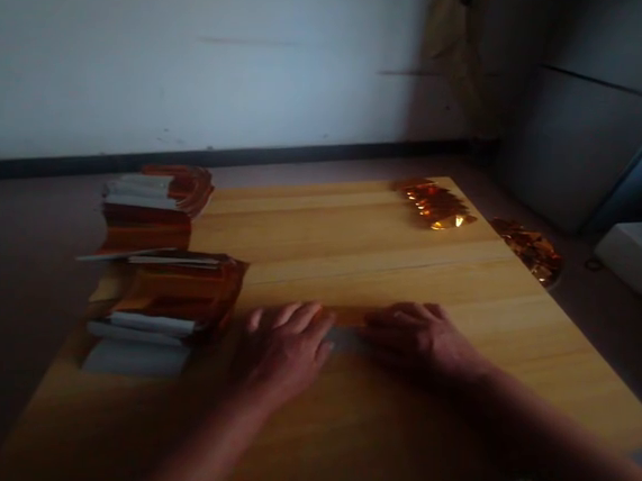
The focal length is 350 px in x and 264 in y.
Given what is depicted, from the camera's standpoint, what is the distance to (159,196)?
1.884 ft

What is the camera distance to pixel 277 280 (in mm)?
546

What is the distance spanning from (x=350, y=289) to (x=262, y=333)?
0.143 meters

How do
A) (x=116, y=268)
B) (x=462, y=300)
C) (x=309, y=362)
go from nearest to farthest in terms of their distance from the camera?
1. (x=309, y=362)
2. (x=462, y=300)
3. (x=116, y=268)

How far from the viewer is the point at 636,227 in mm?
1084

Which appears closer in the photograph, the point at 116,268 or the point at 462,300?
the point at 462,300

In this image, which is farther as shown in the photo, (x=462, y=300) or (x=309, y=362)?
(x=462, y=300)

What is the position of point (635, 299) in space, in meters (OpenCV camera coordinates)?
(0.966, 0.252, 1.014)

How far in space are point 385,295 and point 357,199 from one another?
26.7 cm

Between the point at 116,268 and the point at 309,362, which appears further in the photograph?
the point at 116,268

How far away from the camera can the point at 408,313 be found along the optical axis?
0.435 m

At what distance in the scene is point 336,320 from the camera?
18.73 inches

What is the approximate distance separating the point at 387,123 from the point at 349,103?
0.811 ft

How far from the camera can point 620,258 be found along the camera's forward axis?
1.070 metres

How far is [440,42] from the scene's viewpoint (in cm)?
122.1

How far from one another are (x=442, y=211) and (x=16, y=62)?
181.7cm

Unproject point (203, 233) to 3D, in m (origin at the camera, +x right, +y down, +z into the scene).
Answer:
(-0.186, -0.019, 0.625)

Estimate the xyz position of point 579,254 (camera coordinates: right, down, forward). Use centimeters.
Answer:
(94.8, 7.9, 120.3)

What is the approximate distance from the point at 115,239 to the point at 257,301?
11.26 inches

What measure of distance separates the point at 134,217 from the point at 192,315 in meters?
0.238

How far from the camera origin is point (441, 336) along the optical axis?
401 mm

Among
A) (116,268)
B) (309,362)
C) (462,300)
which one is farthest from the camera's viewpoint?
(116,268)

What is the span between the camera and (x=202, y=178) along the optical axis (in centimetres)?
66.0
